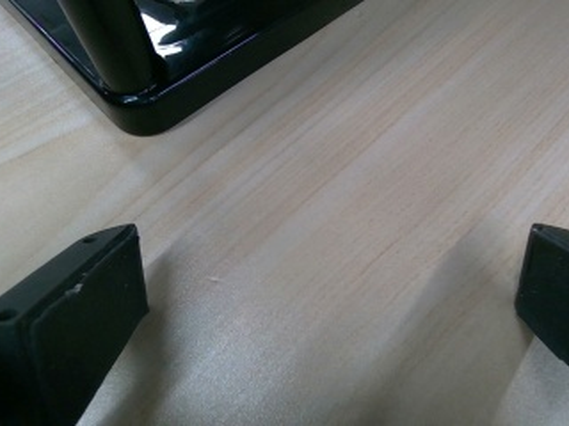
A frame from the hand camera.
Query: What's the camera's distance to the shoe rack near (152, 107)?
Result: 11.2 cm
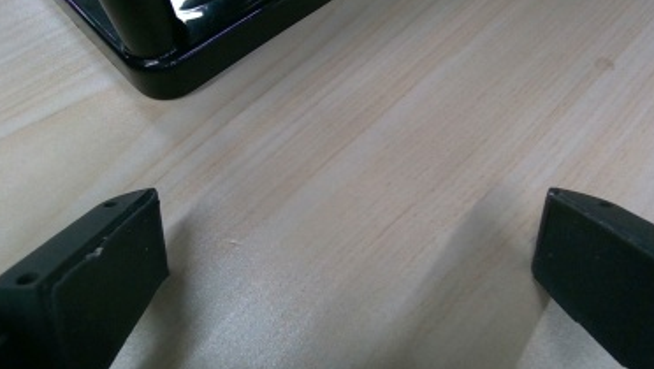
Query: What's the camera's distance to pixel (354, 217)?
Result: 10.4 cm
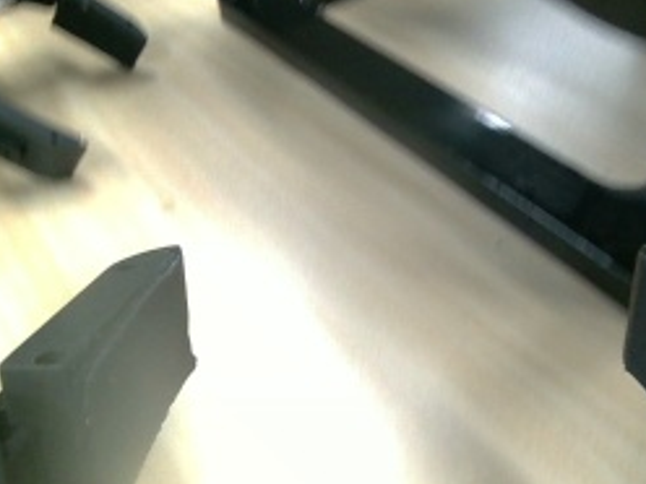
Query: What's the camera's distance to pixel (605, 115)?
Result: 21.7 cm
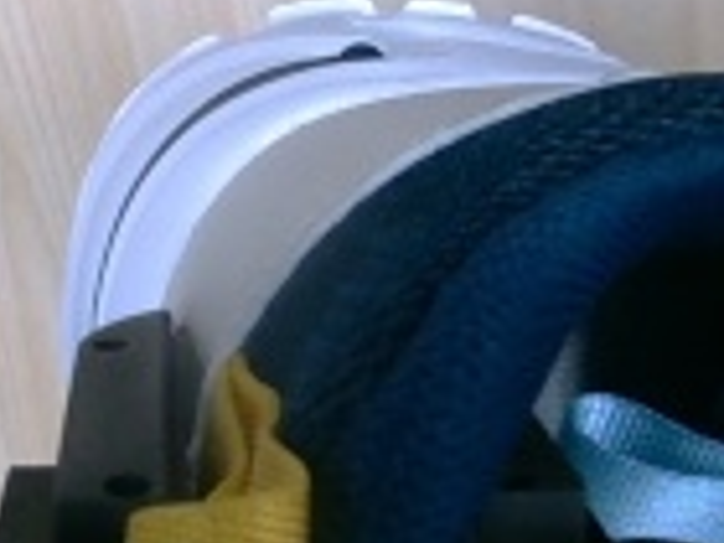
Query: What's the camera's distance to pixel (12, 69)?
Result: 28.8 cm
